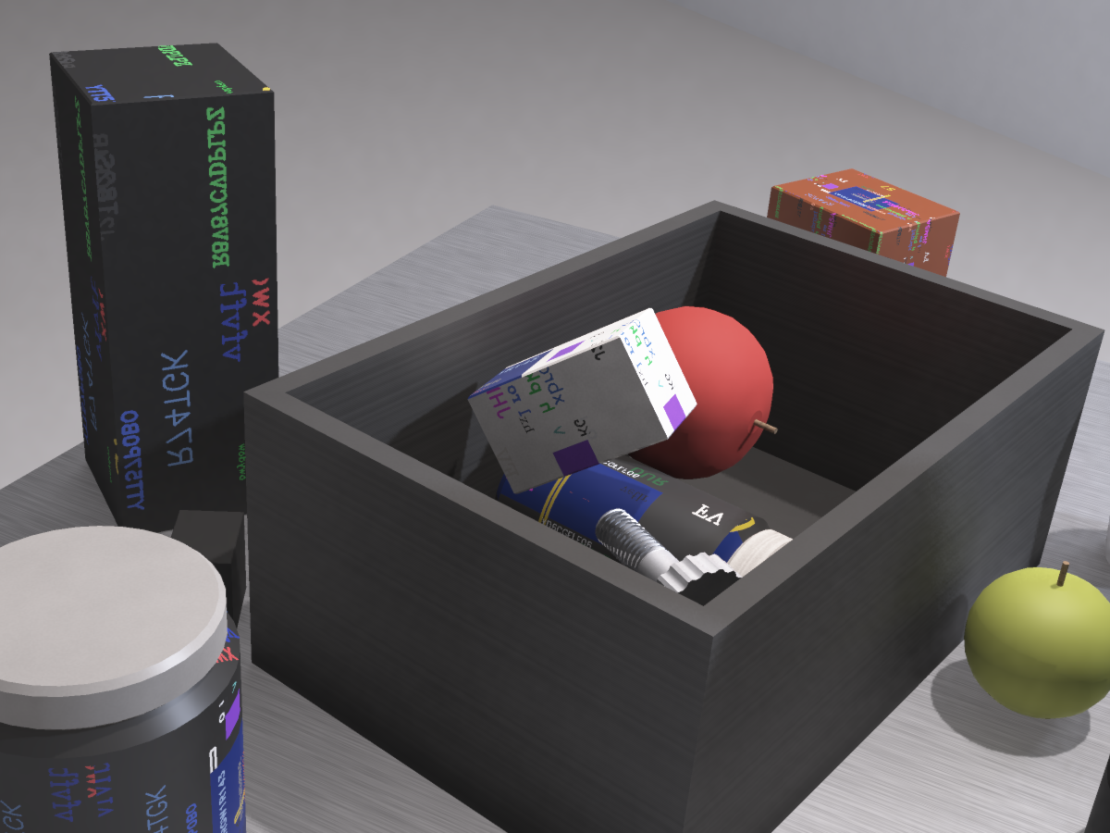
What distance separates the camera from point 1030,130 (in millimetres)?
3731

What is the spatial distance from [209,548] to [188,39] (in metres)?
3.718

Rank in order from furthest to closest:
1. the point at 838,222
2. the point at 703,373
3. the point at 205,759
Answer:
the point at 838,222 → the point at 703,373 → the point at 205,759

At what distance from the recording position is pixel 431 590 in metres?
0.489

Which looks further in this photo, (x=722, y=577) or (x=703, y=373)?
(x=703, y=373)

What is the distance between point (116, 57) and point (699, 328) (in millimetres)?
265

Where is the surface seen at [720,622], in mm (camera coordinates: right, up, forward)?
(47, -59, 421)

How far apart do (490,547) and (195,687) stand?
0.100 meters

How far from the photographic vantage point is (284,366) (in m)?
0.800

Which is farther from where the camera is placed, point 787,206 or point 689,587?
point 787,206

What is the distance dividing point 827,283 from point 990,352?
0.275ft

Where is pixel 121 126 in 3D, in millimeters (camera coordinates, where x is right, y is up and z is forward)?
(-165, 110, 560)

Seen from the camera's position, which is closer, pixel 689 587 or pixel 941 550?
pixel 689 587

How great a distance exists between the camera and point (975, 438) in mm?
538

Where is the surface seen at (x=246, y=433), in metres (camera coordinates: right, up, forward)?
(-0.110, -0.006, 0.527)

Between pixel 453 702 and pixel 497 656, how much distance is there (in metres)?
0.034

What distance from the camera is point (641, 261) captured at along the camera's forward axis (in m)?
0.678

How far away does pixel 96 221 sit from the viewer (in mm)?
578

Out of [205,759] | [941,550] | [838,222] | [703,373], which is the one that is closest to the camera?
[205,759]

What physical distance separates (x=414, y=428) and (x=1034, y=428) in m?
0.250

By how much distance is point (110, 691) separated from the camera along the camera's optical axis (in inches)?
15.43

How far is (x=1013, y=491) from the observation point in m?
0.604

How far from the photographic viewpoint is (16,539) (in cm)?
63.9
